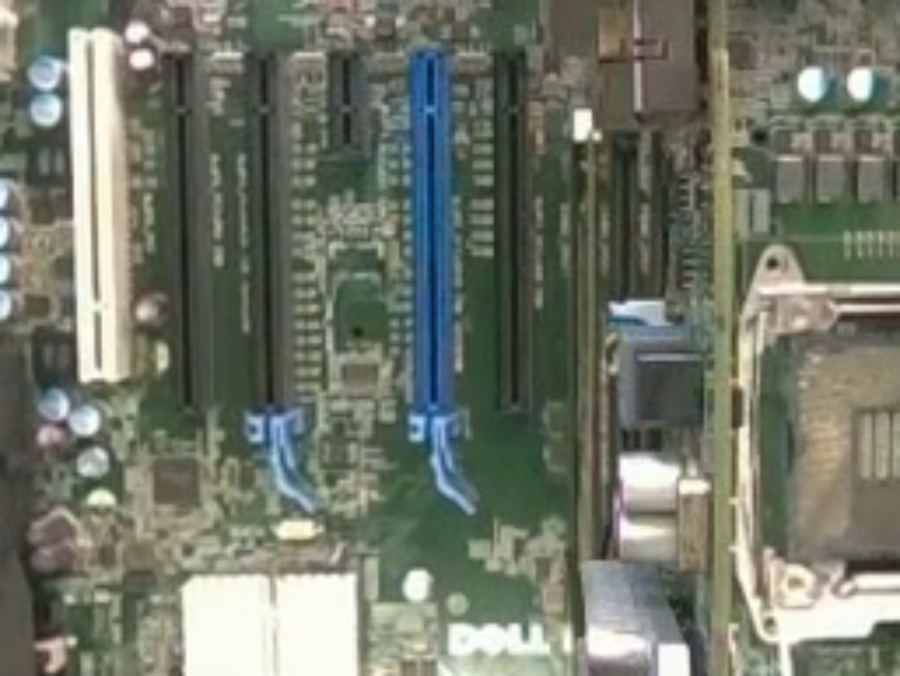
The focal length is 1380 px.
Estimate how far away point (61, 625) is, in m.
0.354
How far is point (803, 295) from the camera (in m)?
0.352
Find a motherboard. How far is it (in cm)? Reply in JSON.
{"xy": [323, 253], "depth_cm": 35.0}
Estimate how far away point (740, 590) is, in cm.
35.9
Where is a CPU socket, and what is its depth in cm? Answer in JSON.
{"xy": [884, 394], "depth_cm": 35.6}
